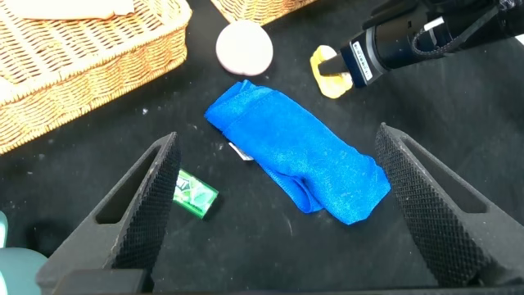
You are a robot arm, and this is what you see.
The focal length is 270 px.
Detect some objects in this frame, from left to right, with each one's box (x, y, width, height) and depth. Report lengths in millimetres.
- wicker basket: [0, 0, 192, 154]; 211 mm
- green gum pack: [174, 169, 44, 50]; 254 mm
- blue cloth: [205, 80, 186, 145]; 258 mm
- white round object: [216, 20, 57, 56]; 322 mm

